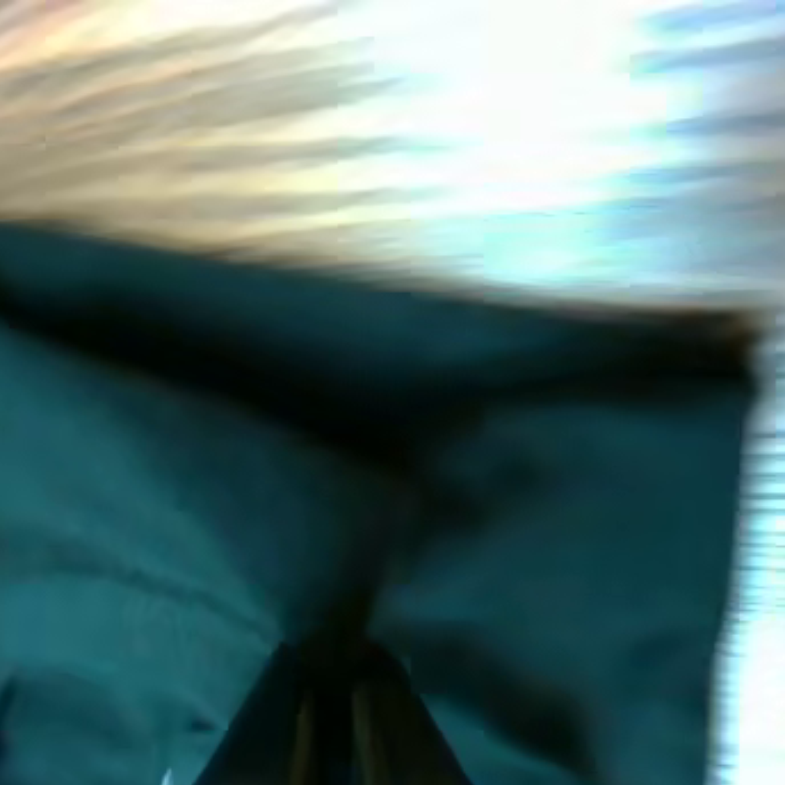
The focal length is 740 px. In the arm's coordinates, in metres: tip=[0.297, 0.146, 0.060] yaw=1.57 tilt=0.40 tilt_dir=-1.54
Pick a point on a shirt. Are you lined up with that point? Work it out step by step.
Shirt: pixel (179, 478)
Where the gripper would land: (456, 459)
Gap right in the image ≈ -0.066 m
Gap up in the image ≈ -0.019 m
Image right, in the arm's axes = (cos(yaw), sin(yaw)) = (cos(1.57), sin(1.57)) = (0.001, 1.000)
Image up, in the arm's axes = (-sin(yaw), cos(yaw)) = (-1.000, 0.001)
Move = gap right × image right + gap up × image up = -0.066 × (0.001, 1.000) + (-0.019) × (-1.000, 0.001) = (0.019, -0.066) m
Goal = tip + move = (0.297, 0.146) + (0.019, -0.066) = (0.316, 0.080) m
Length of the move = √(0.019² + (-0.066)²) = 0.069 m
Lined up (within 0.02 m)? 0.069 ≥ 0.02, so no
